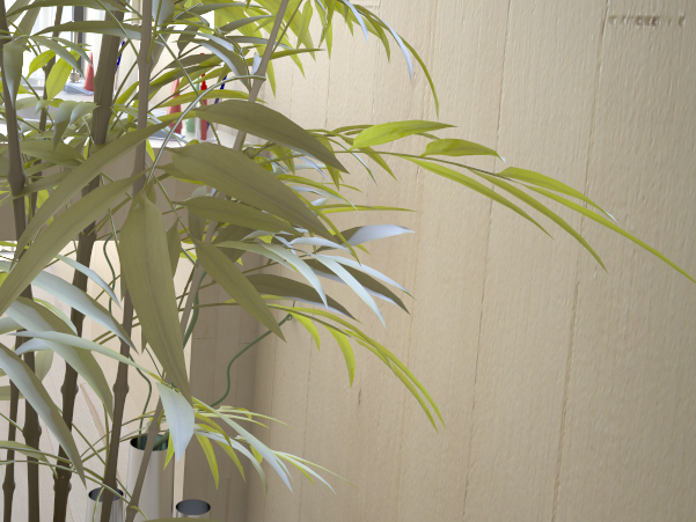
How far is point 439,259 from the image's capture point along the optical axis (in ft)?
4.38

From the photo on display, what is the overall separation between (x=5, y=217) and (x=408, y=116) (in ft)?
2.66

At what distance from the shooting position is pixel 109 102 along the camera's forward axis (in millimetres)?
784

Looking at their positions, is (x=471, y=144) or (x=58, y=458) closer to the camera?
(x=471, y=144)

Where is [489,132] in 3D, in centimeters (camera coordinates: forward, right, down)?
(121, 17, -15)

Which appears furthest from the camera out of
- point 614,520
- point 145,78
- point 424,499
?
point 424,499

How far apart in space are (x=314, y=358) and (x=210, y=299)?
1.07ft

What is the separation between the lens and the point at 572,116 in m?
1.06

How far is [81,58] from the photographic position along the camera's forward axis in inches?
168

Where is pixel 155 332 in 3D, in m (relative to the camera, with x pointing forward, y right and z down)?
(0.44, -0.08, 0.03)

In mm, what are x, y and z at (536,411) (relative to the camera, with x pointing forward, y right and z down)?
(1137, 203, 161)

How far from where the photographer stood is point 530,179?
58 cm

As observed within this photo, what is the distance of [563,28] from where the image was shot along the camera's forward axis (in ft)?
3.50

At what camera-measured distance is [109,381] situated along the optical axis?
2.85 meters

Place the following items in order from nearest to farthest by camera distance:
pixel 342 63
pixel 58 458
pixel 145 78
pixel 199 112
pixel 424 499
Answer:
pixel 199 112
pixel 145 78
pixel 58 458
pixel 424 499
pixel 342 63

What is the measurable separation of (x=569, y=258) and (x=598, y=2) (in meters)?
0.26

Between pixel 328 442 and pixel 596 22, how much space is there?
0.92 m

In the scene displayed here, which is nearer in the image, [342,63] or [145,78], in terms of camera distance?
[145,78]

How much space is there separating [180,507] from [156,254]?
5.12 feet

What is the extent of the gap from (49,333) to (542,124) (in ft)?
2.27

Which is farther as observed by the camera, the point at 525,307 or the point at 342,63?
the point at 342,63

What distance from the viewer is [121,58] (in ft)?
11.3

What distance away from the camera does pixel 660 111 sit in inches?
36.7
